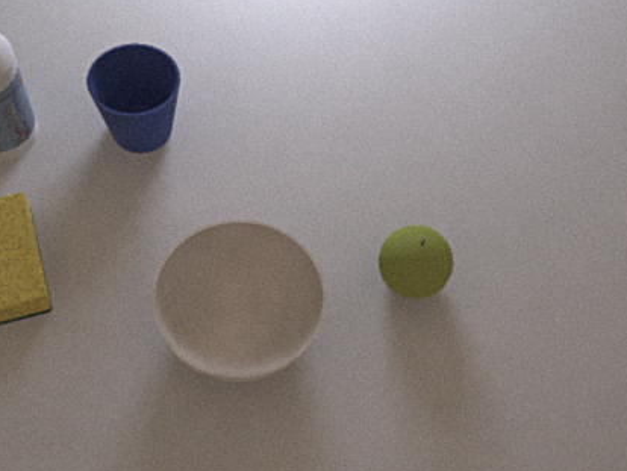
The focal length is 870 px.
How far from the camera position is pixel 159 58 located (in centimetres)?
83.9

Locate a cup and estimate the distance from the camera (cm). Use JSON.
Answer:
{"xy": [135, 91], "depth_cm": 87.7}

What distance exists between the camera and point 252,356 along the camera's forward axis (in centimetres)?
76.4

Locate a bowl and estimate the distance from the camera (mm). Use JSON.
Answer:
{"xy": [238, 300], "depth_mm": 791}

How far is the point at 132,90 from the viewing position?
0.875m

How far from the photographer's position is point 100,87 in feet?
2.750

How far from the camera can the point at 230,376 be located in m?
0.697

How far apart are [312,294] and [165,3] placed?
1.319 feet

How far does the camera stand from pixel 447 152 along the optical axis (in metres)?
0.896

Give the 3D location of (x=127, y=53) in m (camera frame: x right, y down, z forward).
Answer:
(-0.178, -0.174, 0.840)

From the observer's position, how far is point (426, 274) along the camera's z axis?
76.2cm

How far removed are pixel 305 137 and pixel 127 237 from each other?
207 millimetres

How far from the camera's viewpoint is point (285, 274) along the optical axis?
2.588ft

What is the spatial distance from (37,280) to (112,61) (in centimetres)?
22.6

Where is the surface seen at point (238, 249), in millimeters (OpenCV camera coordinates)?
(-68, 12, 791)
